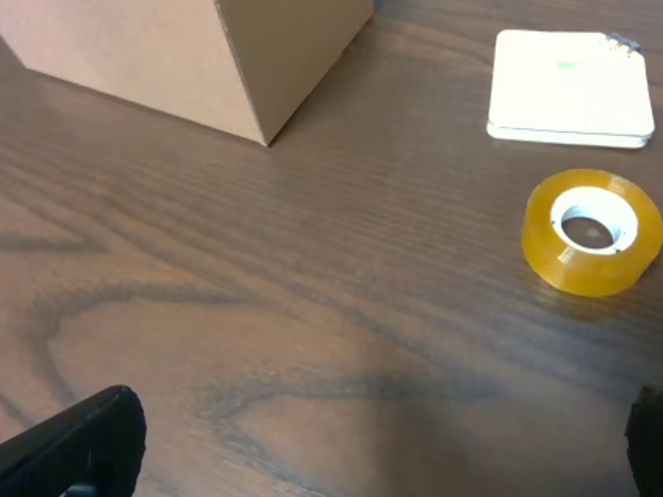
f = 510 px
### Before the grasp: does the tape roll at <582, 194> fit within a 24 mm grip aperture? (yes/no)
no

